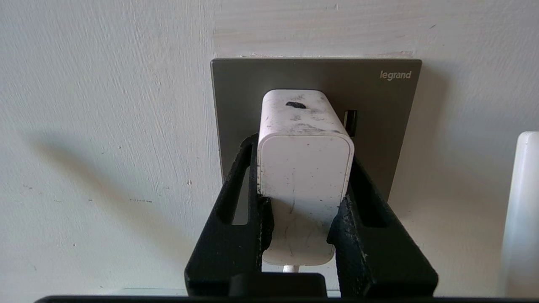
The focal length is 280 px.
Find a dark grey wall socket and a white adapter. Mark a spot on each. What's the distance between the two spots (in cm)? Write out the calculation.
Dark grey wall socket: pixel (367, 85), depth ≈ 11.5 cm
White adapter: pixel (305, 145), depth ≈ 8.4 cm
Gap across the image ≈ 4.0 cm
Depth gap = 11.5 - 8.4 = 3.1 cm
Distance = √(gap across the image² + depth gap²) = √(4.0² + 3.1²) = 5.1 cm
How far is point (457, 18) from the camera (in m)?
0.11
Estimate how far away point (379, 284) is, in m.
0.06
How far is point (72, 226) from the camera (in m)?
0.16
